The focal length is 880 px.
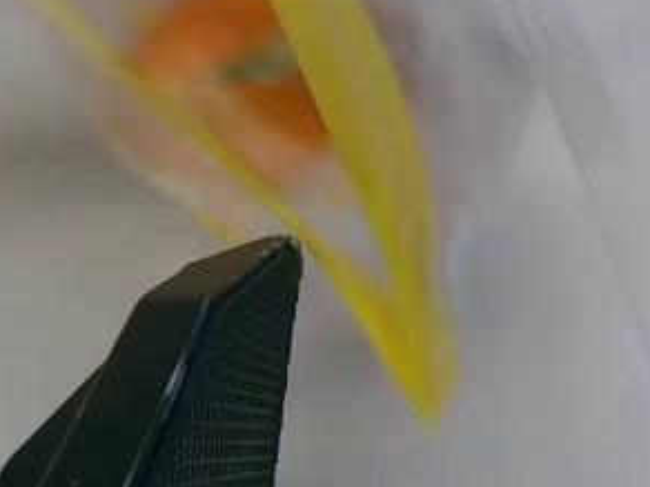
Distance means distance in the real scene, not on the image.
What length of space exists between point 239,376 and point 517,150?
18.8cm

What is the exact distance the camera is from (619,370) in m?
0.252

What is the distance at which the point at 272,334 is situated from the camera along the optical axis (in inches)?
3.72

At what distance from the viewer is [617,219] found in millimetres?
272

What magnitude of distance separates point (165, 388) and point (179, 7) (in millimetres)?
134

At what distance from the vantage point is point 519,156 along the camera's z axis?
0.837 feet

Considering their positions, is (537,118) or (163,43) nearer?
(163,43)

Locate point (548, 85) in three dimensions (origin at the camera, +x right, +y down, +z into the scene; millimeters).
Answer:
(72, -51, 272)

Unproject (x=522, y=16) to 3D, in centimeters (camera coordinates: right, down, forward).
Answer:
(6.3, -7.3, 27.4)

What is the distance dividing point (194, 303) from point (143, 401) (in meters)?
0.011

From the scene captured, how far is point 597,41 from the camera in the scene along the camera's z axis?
29.4 centimetres

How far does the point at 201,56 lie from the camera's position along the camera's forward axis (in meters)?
0.184

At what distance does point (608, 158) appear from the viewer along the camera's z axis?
0.915 feet

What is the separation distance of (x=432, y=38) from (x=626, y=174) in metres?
0.085

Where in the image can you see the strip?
(348, 114)

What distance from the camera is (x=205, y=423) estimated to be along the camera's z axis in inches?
2.94
